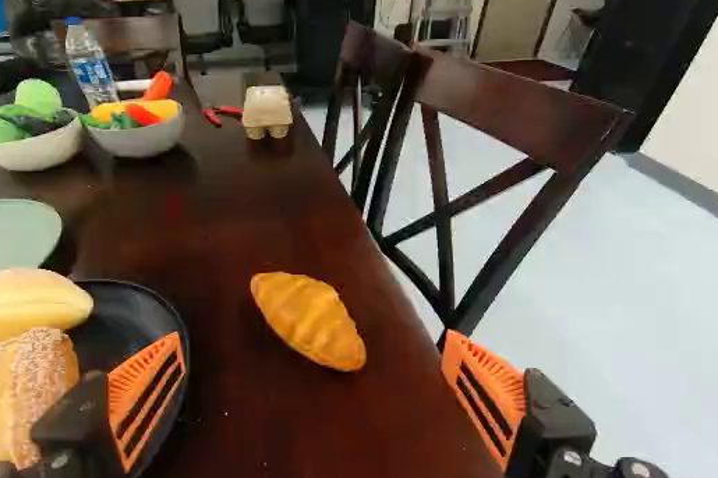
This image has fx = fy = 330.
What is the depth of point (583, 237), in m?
1.58
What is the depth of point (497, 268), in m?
0.50
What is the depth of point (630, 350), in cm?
112.4
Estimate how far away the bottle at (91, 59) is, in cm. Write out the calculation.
True span ≈ 6.9 cm
Endpoints: (70, 67), (104, 55)
Span in the image = √((104 - 70)² + (67 - 55)²) = 36 px
Distance = focal length · true span / span in the image = 330 · 6.9 / 36 = 63.2 cm
